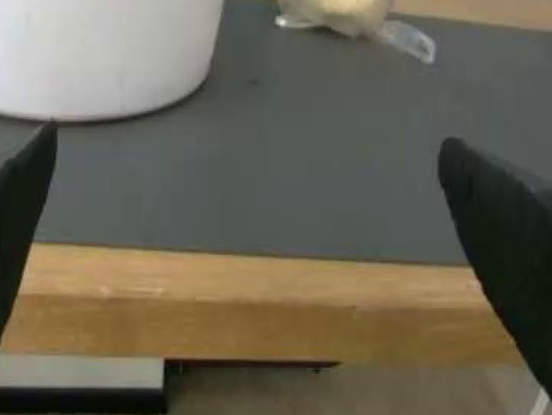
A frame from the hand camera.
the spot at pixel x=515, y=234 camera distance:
110 mm.
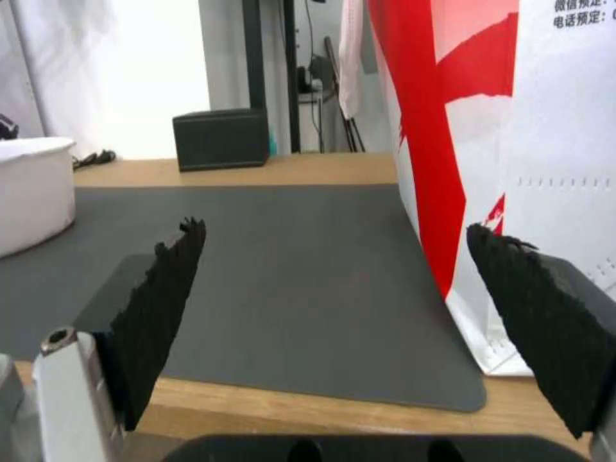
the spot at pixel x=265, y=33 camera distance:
1309 mm.
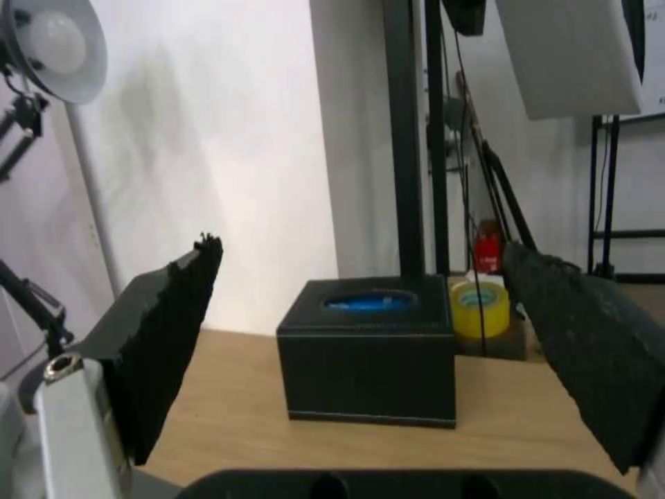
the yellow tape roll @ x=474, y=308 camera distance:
717 mm.
